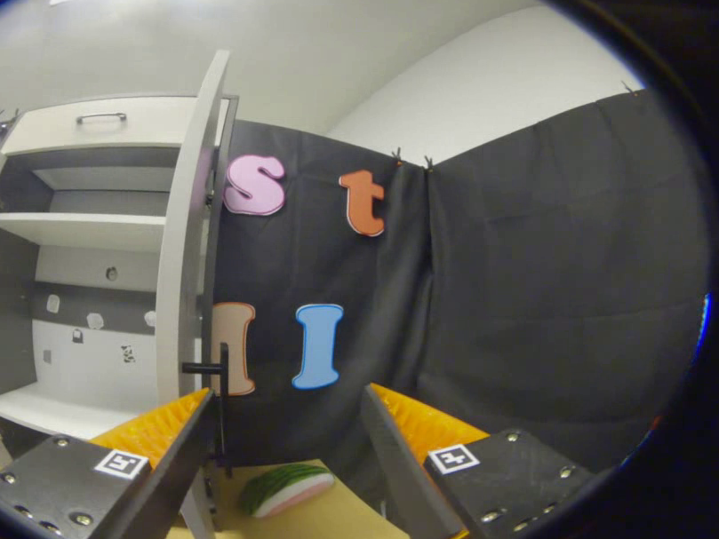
Q: Depth to point x=307, y=179, please. In cm, please.
A: 86.9cm
Q: Say the depth of point x=361, y=62. In cm, please.
A: 133.9cm
Q: quick q: point x=332, y=154 farther from cam than the watermelon-slice toy @ x=284, y=488? Write 1 for yes and 0 for no.
A: 1
Q: Need depth of point x=79, y=122 from the camera. In cm, please.
A: 25.0cm
Q: i need the depth for point x=339, y=439
In cm, please.
A: 81.9cm
Q: between point x=202, y=281 and point x=429, y=319 which is further from camera
A: point x=429, y=319
